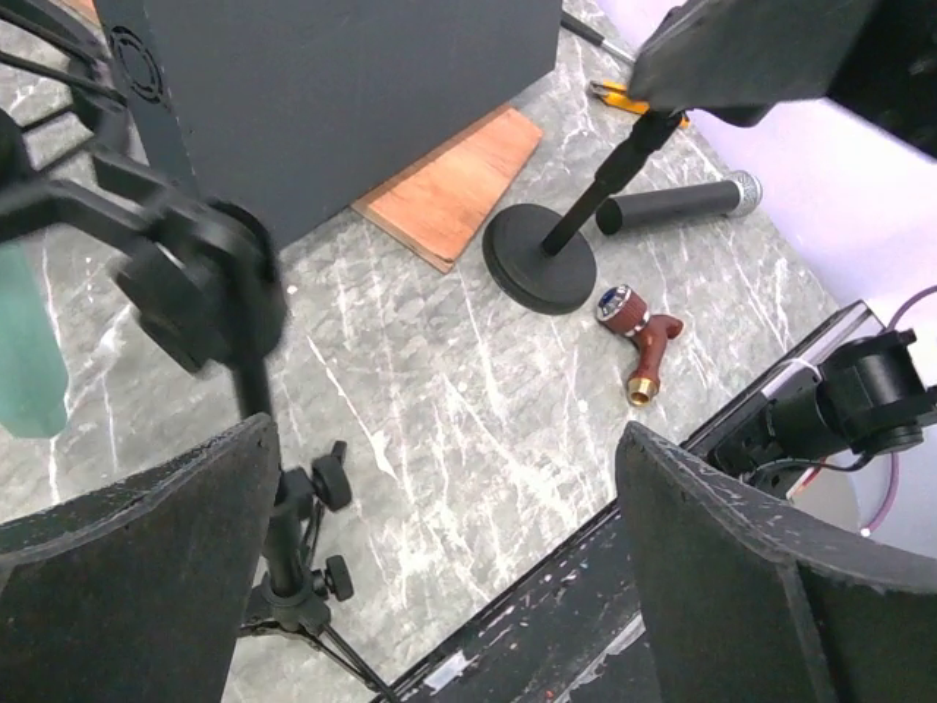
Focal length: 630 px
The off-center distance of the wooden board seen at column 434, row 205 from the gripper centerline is 30 mm left.
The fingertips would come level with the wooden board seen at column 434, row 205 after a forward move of 349 mm.
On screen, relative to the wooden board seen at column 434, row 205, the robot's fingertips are lower.
